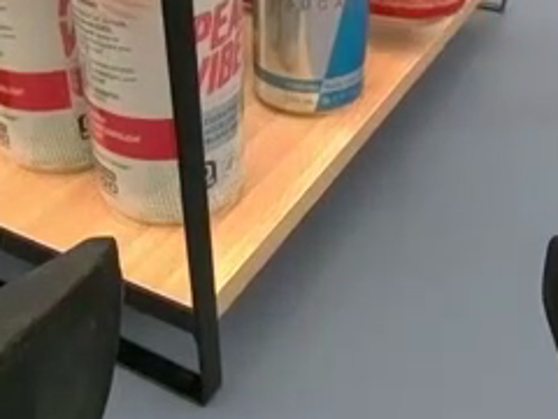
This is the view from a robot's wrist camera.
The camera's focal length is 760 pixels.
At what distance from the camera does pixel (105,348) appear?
That's 0.098m.
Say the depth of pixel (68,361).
Depth: 0.085m.
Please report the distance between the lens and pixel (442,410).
I'd estimate 0.288m.
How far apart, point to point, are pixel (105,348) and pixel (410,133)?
The distance is about 0.368m.
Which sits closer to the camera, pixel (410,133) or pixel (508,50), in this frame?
The closer one is pixel (410,133).
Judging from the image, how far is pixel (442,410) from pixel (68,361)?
Approximately 0.227m.
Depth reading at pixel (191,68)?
That's 0.201m.
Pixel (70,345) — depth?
Depth: 0.085m.
